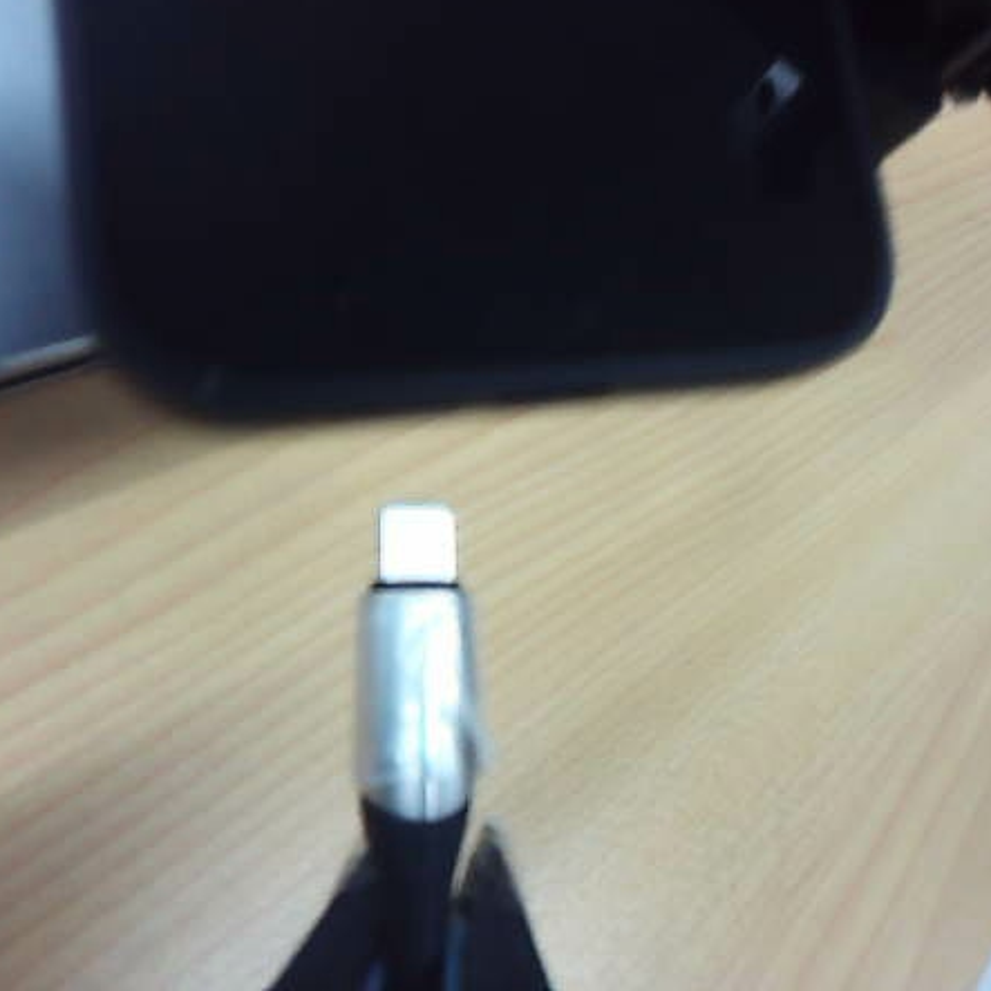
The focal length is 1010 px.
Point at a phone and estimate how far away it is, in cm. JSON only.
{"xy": [470, 166], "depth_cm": 9.1}
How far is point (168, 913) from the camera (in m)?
0.145
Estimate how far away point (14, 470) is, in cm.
15.7
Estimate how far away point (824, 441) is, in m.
0.287
